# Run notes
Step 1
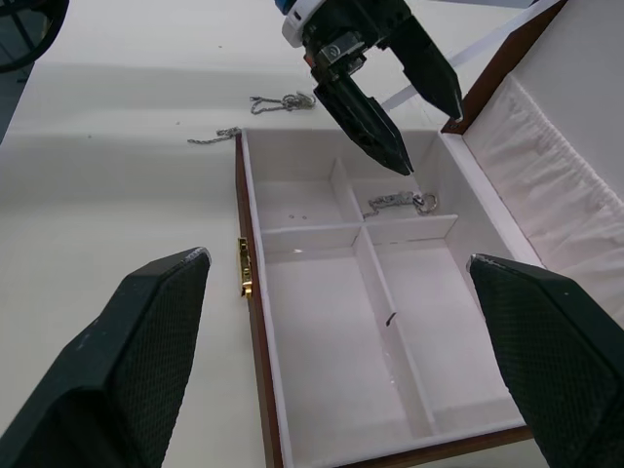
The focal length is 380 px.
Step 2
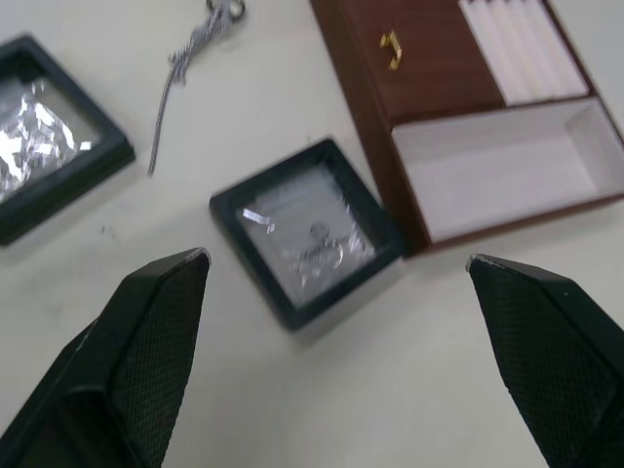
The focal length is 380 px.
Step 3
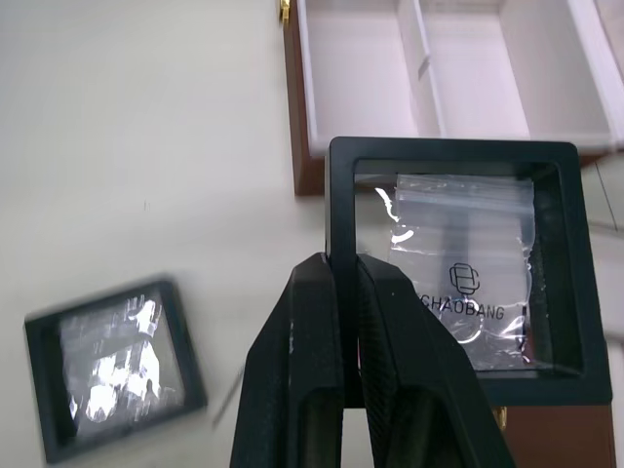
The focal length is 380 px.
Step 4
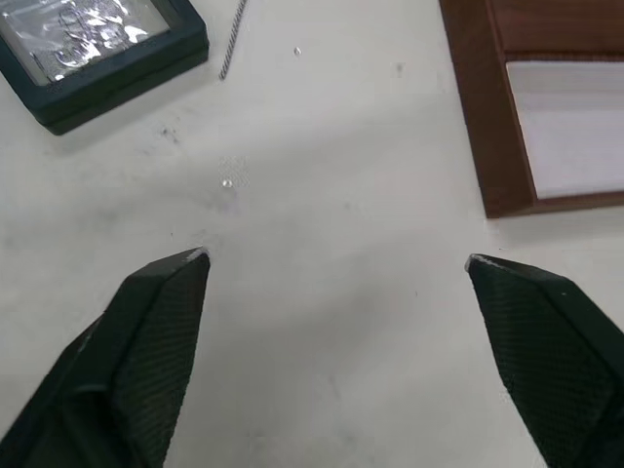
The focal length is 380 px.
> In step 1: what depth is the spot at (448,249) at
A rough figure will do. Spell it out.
Twelve inches
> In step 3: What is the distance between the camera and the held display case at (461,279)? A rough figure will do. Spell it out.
Four inches
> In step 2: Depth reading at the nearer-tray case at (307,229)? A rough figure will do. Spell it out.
Seven inches
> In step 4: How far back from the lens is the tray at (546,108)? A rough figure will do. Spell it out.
Seven inches
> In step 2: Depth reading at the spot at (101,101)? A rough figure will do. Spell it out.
Seven inches
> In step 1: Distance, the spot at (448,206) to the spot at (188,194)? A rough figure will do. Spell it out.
Eight inches
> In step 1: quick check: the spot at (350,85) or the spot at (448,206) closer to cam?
The spot at (350,85)
